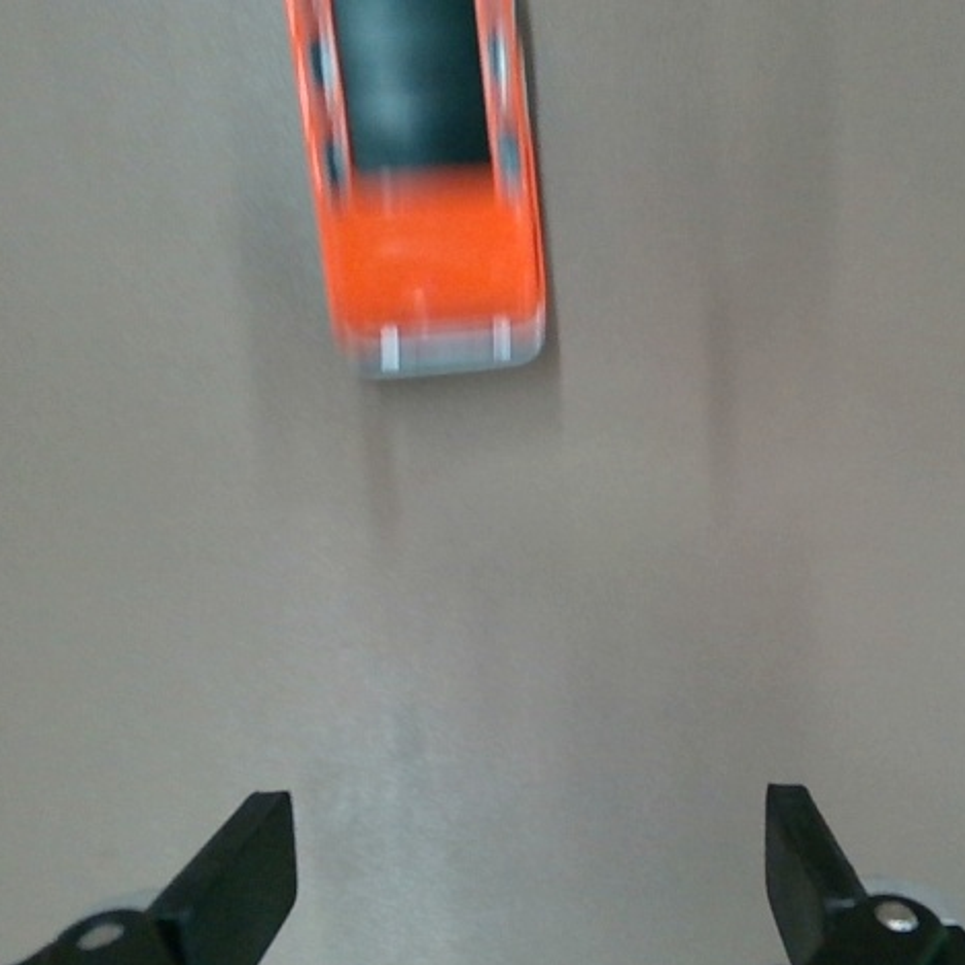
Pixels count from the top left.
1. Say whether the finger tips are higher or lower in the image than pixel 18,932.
In the image, the finger tips appear higher than pixel 18,932.
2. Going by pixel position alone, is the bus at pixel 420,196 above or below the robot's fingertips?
The bus at pixel 420,196 appears above the robot's fingertips in the picture.
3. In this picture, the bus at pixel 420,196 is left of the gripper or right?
Relative to the end effector, the bus at pixel 420,196 falls on the left.
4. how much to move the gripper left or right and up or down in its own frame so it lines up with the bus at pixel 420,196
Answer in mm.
To center the bus at pixel 420,196 on the tool axis, the gripper moves 26 mm left and 129 mm up.
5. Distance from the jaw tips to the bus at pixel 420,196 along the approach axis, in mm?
In the pointing direction, the distance still to close between the jaws and the bus at pixel 420,196 is 23 mm.
